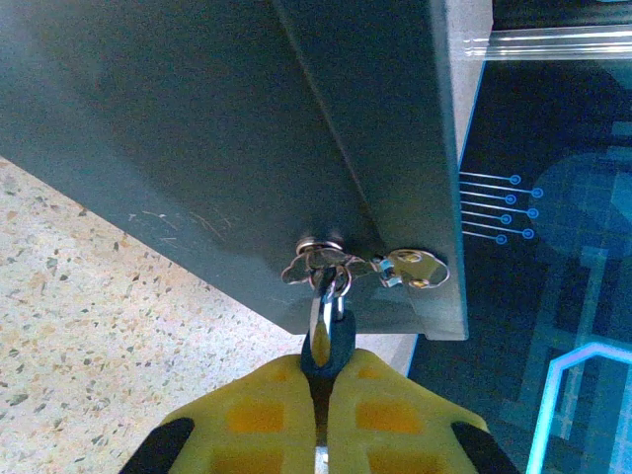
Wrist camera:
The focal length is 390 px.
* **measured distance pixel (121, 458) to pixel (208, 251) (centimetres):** 10.0
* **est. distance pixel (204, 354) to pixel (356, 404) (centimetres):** 13.3
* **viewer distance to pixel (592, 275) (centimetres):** 60.2
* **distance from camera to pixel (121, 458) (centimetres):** 15.2
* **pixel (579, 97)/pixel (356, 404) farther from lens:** pixel (579, 97)
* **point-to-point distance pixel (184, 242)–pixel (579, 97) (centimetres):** 77.8
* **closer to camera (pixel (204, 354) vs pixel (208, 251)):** pixel (208, 251)
